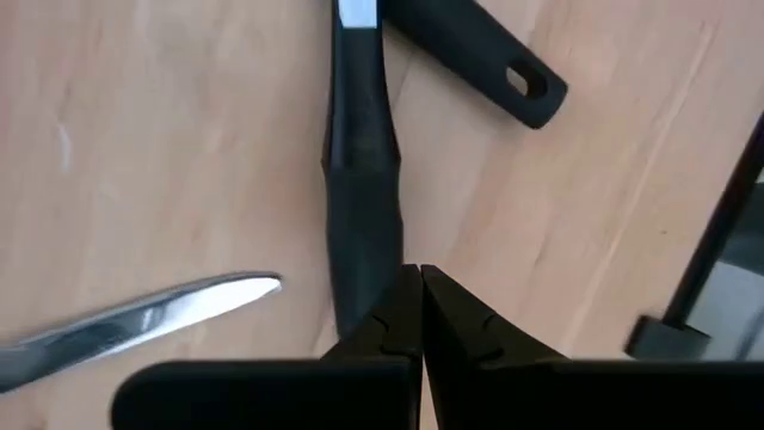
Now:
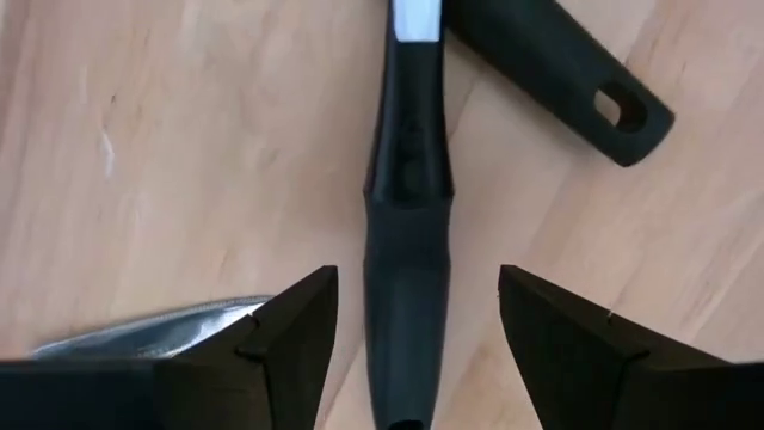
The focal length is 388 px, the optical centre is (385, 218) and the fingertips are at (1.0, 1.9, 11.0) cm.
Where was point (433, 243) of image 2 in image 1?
[386, 203]
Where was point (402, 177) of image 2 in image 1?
[356, 145]
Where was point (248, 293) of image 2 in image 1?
[219, 273]
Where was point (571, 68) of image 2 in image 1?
[485, 48]
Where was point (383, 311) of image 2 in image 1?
[347, 269]
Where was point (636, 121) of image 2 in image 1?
[539, 90]
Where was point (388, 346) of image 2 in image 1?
[353, 305]
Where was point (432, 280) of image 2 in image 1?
[388, 236]
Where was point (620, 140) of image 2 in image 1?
[527, 105]
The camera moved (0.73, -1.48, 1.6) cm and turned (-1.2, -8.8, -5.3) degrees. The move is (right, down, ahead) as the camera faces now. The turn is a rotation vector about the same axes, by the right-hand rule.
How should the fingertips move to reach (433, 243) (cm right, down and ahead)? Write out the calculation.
In image 1: (386, 203)
Lens distortion: small
Corrected for the turn = (386, 203) rotated by (1.2, 8.8, 5.3) degrees = (448, 198)
Parallax in y = 198 − 243 = -45 px
Pixels from centre = 198 − 218 = -20 px
Depth = (focal length × move down − pixels from centre × move ahead) / parallax = (388 × (-1.48) − (-20) × 1.6) / (-45) = (-574.24 − (-32)) / (-45) = -542.24 / (-45) = 12.0 cm
Right of the camera = (x − centre x) × depth / focal length = (433 − 385) × 12.0 / 388 = 1.5 cm
Down from the camera = (y − centre y) × depth / focal length = (243 − 218) × 12.0 / 388 = 0.8 cm
From the fingertips = (right, down, depth) − fingertips = (1.5, 0.8, 12.0) − (1.0, 1.9, 11.0) = (0.5, -1.1, 1.0) cm
Between the fingers? maybe
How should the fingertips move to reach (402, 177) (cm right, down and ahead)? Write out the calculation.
In image 1: (356, 145)
Lens distortion: small
Corrected for the turn = (356, 145) rotated by (1.2, 8.8, 5.3) degrees = (423, 137)
Parallax in y = 137 − 177 = -40 px
Pixels from centre = 137 − 218 = -81 px
Depth = (focal length × move down − pixels from centre × move ahead) / parallax = (388 × (-1.48) − (-81) × 1.6) / (-40) = (-574.24 − (-129.6)) / (-40) = -444.64 / (-40) = 11.1 cm
Right of the camera = (x − centre x) × depth / focal length = (402 − 385) × 11.1 / 388 = 0.5 cm
Down from the camera = (y − centre y) × depth / focal length = (177 − 218) × 11.1 / 388 = -1.2 cm
From the fingertips = (right, down, depth) − fingertips = (0.5, -1.2, 11.1) − (1.0, 1.9, 11.0) = (-0.5, -3.1, 0.1) cm
Between the fingers? no
